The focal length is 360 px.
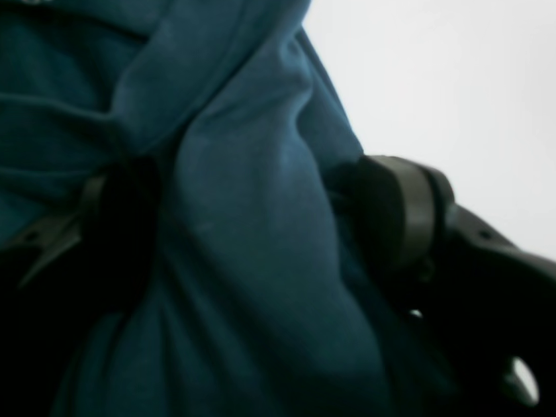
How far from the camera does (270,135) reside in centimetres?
9.1

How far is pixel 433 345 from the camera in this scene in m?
0.080

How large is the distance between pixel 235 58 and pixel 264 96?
0.60 inches

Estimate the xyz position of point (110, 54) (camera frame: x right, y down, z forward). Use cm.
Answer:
(-4.9, -4.5, 10.2)

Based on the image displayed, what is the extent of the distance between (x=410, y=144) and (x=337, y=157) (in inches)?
1.18

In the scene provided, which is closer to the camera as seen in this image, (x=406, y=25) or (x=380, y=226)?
(x=380, y=226)

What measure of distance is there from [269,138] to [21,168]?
72 millimetres

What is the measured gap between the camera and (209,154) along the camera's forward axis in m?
0.091

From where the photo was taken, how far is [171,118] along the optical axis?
9.8cm

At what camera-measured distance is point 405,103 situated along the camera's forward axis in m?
0.116

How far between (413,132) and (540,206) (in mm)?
42

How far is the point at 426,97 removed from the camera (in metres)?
0.115

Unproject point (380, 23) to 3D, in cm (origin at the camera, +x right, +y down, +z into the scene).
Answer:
(3.4, -6.2, 12.0)

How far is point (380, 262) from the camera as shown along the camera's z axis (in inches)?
3.19

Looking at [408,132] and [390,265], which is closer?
[390,265]

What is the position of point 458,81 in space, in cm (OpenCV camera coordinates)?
(5.7, -4.0, 11.5)

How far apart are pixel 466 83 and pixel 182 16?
0.089 metres

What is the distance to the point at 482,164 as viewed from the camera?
110mm

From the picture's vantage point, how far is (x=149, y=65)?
0.315 ft

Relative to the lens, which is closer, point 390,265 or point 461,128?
point 390,265

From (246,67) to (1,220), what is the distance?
0.082m
